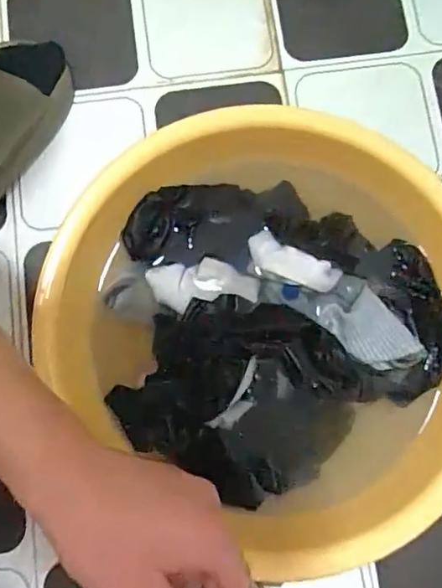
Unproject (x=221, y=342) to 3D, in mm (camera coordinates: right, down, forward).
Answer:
(0, 38, 466)

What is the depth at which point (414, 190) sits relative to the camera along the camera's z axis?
445 mm

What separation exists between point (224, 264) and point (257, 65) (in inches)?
9.56

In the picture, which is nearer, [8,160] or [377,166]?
[377,166]

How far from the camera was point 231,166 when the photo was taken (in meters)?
0.482

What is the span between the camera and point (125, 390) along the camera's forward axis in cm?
46.5

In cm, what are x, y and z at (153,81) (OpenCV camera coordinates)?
(-7.3, -23.2, 57.3)

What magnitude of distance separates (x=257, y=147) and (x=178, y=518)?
0.300m

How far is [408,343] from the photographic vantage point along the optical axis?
0.451 meters

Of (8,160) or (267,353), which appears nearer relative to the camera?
(267,353)

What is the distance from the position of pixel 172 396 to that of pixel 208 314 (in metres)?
0.075

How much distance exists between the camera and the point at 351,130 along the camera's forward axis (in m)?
0.436

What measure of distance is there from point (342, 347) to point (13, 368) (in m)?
0.271

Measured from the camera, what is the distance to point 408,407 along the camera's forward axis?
0.493 m

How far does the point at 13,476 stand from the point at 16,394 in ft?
0.126

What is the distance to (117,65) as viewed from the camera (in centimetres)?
65.3

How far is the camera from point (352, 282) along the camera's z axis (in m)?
0.483

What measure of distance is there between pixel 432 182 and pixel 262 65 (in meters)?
0.243

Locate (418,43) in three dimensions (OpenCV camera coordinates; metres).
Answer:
(0.213, -0.274, 0.580)

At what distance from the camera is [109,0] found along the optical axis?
610mm
